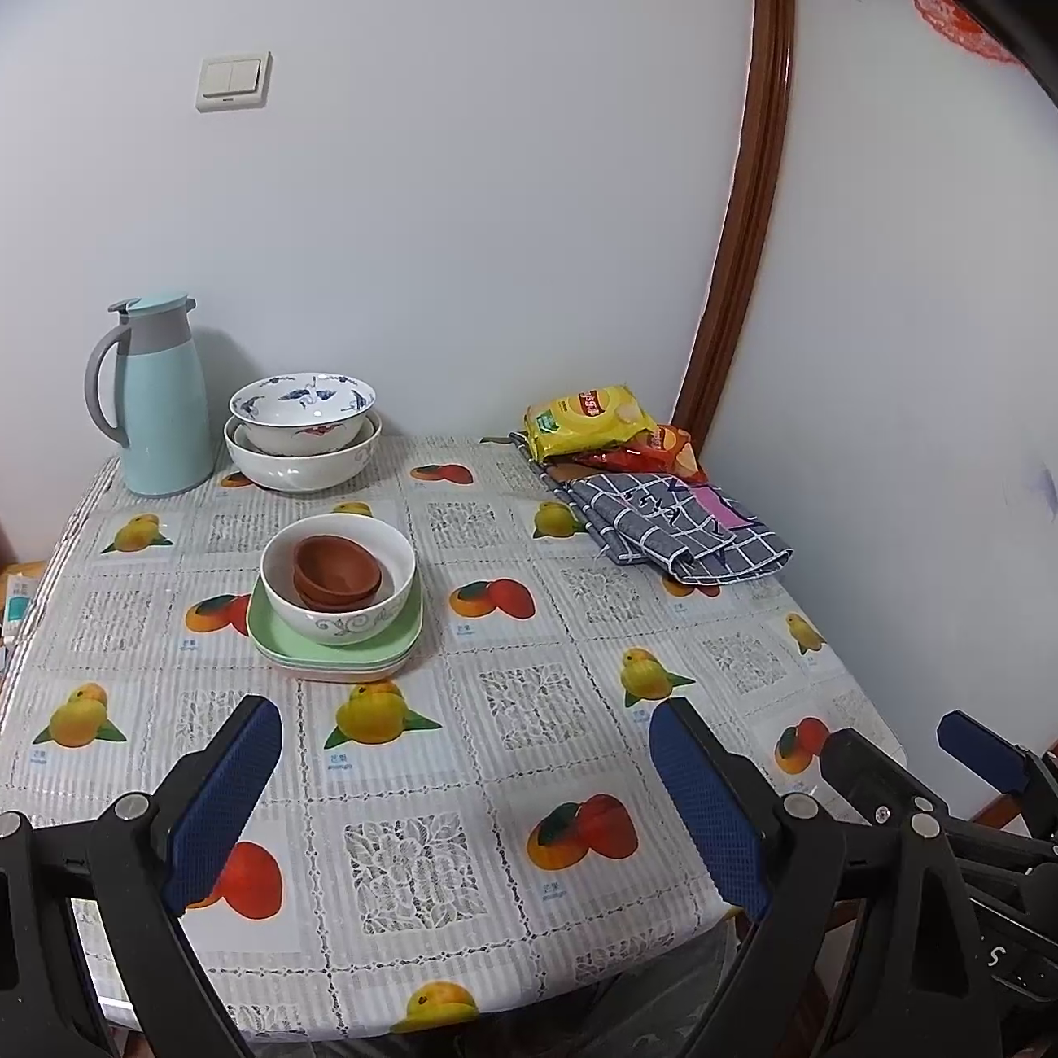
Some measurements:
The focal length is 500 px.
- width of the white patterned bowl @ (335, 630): 0.121 m
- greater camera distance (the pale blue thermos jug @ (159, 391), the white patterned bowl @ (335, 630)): the pale blue thermos jug
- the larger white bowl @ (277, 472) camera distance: 0.509 m
